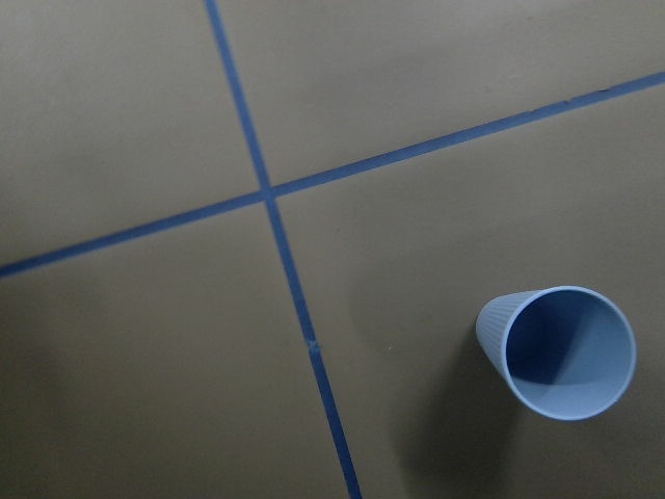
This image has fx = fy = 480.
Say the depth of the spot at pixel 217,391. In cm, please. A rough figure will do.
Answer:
40 cm
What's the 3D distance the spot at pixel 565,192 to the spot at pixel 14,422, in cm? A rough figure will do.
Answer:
50 cm
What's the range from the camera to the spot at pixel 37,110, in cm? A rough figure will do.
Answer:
41 cm
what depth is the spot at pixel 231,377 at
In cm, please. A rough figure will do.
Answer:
40 cm
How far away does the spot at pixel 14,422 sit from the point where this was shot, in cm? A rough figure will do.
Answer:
40 cm
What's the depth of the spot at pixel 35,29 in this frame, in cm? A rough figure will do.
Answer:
41 cm
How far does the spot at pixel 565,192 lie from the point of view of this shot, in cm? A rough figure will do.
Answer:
40 cm
